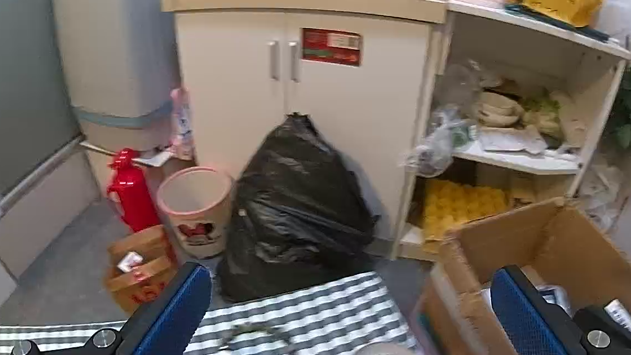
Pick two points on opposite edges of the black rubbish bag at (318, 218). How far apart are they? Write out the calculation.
Physical size ~ 37.6 cm
Edge pixels: (234, 200), (373, 230)
Apparent size = sqrt((373 - 234)**2 + (230 - 200)**2) = 142 px
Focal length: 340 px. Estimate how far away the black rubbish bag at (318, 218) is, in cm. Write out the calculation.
Distance from the camera = focal length * physical size / apparent size = 340 * 37.6 / 142 = 90.0 cm
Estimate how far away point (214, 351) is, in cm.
32.4
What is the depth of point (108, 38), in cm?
76.5
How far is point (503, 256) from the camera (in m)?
0.444
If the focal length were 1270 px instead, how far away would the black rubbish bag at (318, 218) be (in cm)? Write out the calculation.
Distance from the camera = focal length * physical size / apparent size = 1270 * 37.6 / 142 = 336.3 cm
